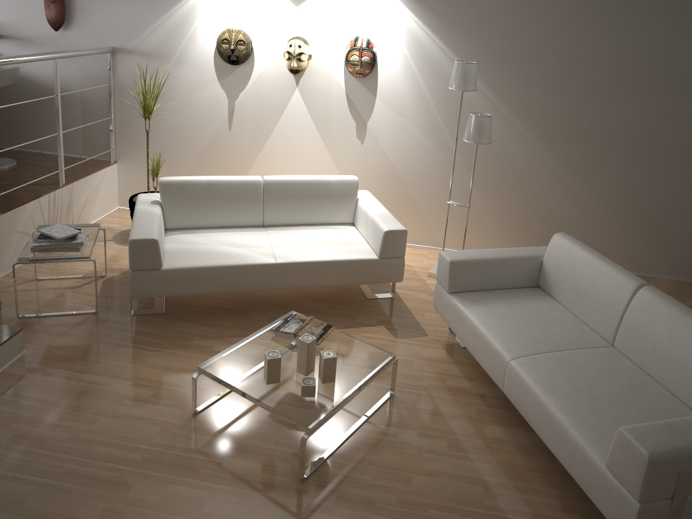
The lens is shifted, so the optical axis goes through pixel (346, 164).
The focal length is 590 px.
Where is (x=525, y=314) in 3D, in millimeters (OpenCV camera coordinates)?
(1000, 834, 3297)

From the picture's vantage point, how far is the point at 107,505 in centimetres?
236

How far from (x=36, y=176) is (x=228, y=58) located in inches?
73.1

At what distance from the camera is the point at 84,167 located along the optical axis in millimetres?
5222

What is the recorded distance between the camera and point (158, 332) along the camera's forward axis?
11.8 feet

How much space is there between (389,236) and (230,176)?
124 centimetres

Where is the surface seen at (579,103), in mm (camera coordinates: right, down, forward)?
(1851, -484, 4691)

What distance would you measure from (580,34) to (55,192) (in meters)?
4.27

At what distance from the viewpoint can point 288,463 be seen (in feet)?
8.67

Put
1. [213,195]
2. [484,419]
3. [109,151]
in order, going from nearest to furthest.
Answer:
[484,419]
[213,195]
[109,151]

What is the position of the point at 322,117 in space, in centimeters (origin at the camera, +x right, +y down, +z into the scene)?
(-20, -40, 507)

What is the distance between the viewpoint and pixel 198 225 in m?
4.19

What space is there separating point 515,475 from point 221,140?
359 centimetres

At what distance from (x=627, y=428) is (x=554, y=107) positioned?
9.87 feet

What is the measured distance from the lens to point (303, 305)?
159 inches

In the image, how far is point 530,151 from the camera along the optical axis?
15.9ft

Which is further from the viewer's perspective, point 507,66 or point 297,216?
point 507,66

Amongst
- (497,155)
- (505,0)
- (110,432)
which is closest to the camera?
(110,432)

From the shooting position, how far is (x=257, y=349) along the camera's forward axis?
305 cm

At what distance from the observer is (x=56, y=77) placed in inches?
178

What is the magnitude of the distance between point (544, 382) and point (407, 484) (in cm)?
76

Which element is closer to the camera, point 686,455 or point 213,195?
point 686,455

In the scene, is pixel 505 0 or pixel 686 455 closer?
pixel 686 455
